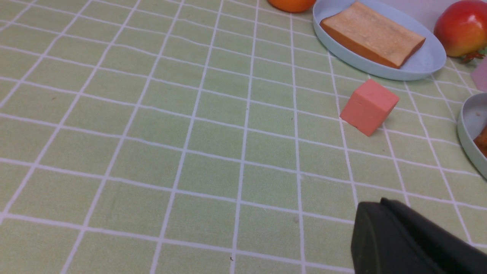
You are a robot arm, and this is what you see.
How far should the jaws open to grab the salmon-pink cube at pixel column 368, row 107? 1.5 inches
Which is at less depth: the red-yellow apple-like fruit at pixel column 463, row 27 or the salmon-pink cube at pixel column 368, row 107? the salmon-pink cube
